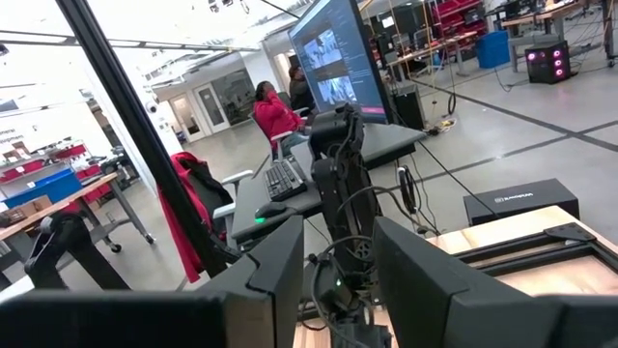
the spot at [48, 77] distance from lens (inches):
169.0
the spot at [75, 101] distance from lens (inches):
181.5
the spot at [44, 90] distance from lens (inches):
175.8
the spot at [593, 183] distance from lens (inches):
83.3
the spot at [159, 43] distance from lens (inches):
173.0
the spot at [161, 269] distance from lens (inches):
124.2
